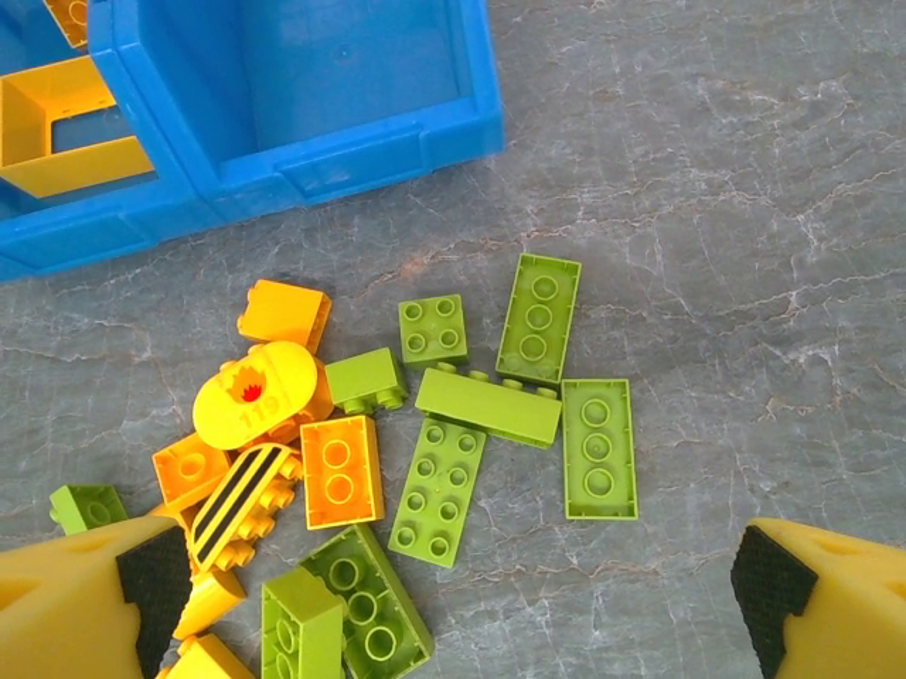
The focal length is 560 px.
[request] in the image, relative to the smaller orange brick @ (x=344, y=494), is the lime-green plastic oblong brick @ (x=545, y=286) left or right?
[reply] Right.
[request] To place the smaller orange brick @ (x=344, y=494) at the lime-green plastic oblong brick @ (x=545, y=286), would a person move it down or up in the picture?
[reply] Up.
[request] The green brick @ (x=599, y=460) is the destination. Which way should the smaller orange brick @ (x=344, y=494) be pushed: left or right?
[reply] Right.
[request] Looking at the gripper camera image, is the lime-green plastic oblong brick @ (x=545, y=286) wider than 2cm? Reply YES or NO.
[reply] YES.
